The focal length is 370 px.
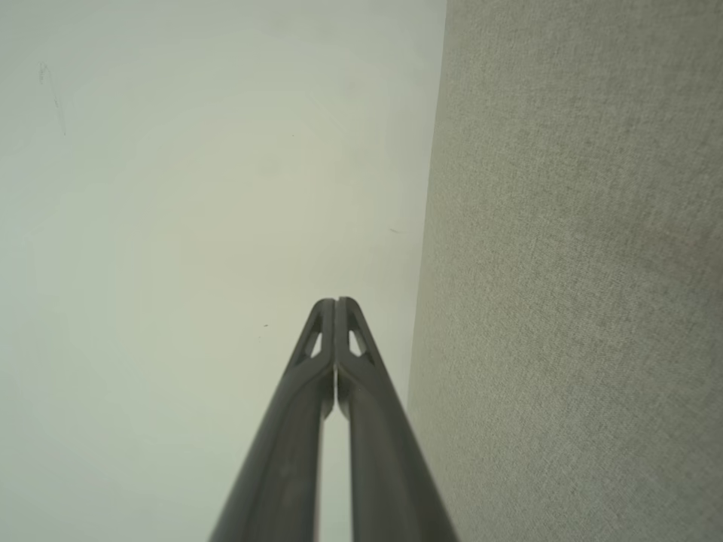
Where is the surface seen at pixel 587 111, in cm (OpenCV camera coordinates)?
(10.6, -7.4, 17.8)

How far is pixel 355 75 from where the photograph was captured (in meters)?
0.552

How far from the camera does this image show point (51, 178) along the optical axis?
1.837 feet

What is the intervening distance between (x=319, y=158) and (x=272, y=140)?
7.7cm

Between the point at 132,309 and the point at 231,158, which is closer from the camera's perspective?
the point at 231,158

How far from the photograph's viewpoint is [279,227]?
24.36 inches

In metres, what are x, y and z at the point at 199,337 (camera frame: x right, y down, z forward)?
(-0.288, 0.118, 0.635)

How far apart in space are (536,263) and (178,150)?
0.549m

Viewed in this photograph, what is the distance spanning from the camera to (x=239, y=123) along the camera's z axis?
1.849 ft

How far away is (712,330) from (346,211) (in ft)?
1.749

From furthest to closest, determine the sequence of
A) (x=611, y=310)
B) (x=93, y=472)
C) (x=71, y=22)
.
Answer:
(x=93, y=472) > (x=71, y=22) > (x=611, y=310)

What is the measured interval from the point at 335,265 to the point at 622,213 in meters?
0.514

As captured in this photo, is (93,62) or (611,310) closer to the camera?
(611,310)

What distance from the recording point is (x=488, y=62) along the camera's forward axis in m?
0.279

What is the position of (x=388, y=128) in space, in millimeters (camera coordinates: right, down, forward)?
(41, -218, 582)

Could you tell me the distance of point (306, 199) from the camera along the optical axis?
0.611 m

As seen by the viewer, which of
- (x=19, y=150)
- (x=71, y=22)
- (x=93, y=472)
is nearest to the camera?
(x=71, y=22)

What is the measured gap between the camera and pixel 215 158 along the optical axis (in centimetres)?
57.7

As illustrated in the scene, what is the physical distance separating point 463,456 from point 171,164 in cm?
57.1

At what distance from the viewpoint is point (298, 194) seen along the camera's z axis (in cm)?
60.7

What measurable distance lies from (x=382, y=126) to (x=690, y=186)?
0.495 metres

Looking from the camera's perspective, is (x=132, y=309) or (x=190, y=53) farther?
(x=132, y=309)

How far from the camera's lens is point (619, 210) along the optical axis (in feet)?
0.528
